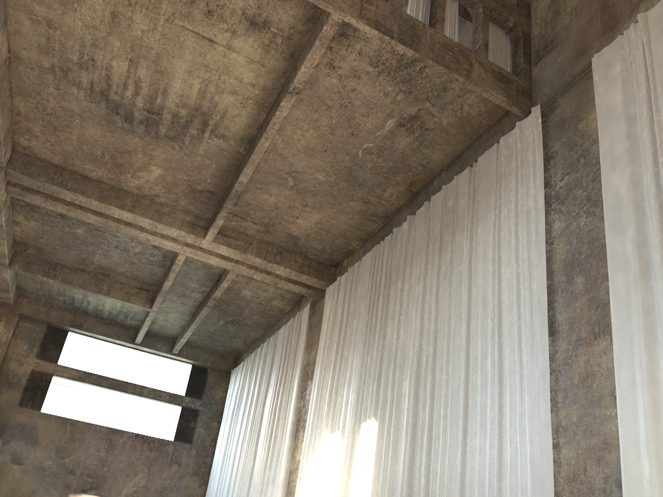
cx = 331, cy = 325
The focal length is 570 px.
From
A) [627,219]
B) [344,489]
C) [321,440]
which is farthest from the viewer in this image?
[321,440]

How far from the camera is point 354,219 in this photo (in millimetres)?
13439

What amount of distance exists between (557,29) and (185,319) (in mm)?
14854

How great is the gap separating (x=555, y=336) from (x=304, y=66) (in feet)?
18.4

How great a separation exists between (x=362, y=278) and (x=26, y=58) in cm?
784

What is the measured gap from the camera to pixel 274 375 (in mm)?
17345

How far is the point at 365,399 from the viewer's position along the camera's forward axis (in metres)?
11.3

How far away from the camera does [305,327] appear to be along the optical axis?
1598 centimetres

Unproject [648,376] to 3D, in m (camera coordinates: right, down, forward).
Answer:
(3.18, 0.51, 5.72)

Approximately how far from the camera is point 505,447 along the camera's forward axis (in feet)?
24.1

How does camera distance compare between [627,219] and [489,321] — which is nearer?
[627,219]

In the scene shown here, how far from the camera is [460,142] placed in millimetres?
10745

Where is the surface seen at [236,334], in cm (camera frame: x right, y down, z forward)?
(-348, 32, 2090)

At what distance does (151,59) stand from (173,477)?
15360 mm

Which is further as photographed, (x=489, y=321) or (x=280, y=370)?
(x=280, y=370)

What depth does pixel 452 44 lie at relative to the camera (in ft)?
29.2

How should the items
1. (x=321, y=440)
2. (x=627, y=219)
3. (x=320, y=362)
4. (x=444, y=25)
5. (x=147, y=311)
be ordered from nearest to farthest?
(x=627, y=219), (x=444, y=25), (x=321, y=440), (x=320, y=362), (x=147, y=311)

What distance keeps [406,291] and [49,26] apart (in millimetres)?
7717

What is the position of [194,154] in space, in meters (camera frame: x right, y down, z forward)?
(-2.90, -3.63, 12.06)

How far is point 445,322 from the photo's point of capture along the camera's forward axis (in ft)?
31.1

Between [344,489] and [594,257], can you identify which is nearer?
[594,257]

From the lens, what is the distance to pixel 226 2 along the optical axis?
8.73 meters

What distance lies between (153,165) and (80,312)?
10402 millimetres
